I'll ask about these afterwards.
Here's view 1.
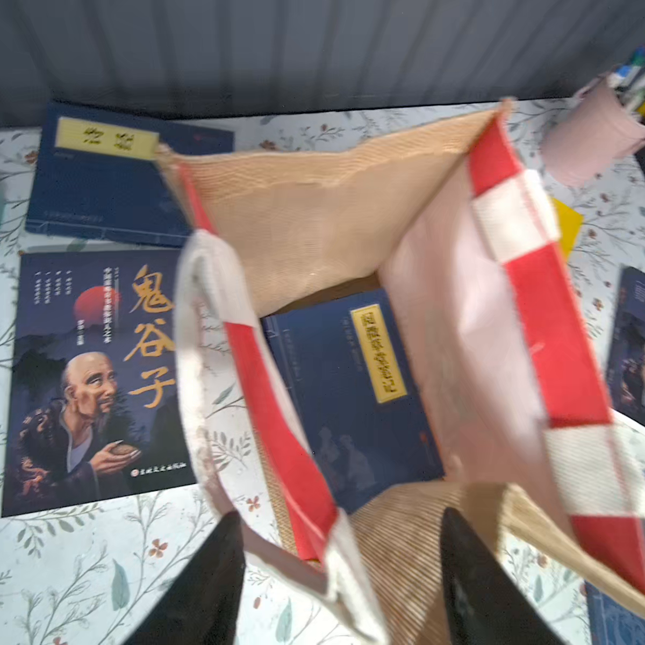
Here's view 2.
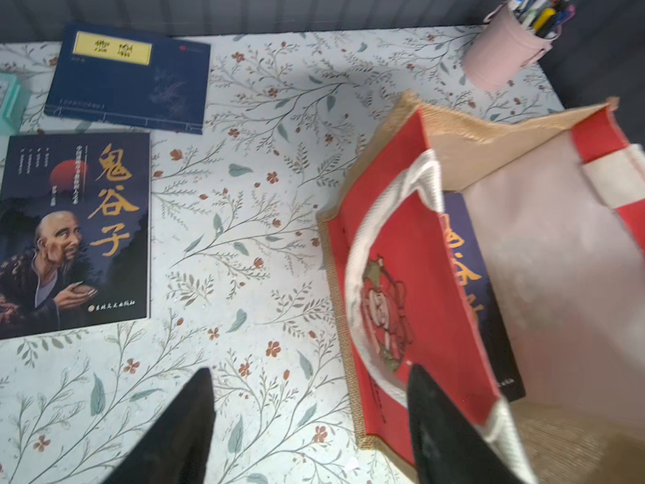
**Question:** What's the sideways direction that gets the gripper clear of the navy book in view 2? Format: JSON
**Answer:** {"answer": "right"}

